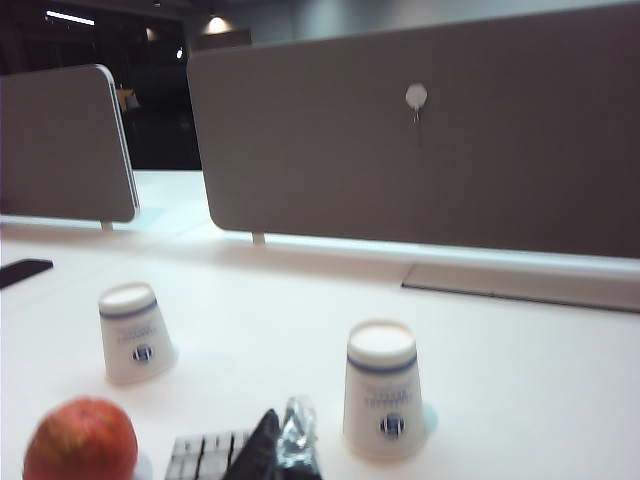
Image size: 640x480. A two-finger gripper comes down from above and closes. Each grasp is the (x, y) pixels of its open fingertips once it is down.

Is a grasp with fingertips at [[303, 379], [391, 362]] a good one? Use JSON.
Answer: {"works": false, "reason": "finger_hits_object"}

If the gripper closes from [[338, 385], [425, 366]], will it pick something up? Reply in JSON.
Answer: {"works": true}

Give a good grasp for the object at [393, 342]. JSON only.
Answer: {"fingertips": [[333, 373], [430, 373]]}

